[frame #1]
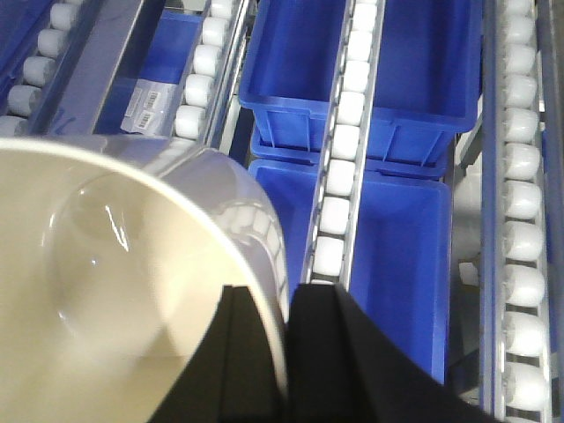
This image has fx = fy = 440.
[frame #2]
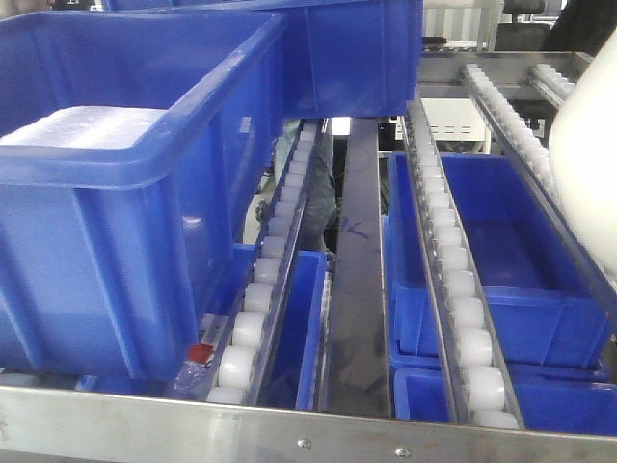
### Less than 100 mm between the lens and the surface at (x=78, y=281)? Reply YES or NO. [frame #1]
NO

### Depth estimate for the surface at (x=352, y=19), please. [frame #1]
434 mm

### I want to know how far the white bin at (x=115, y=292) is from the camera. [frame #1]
169 mm

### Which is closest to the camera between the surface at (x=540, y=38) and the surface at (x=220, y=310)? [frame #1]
The surface at (x=220, y=310)

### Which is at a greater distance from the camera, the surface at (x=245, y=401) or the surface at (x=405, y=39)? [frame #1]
The surface at (x=405, y=39)

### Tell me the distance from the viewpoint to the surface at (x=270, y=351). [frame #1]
87 mm

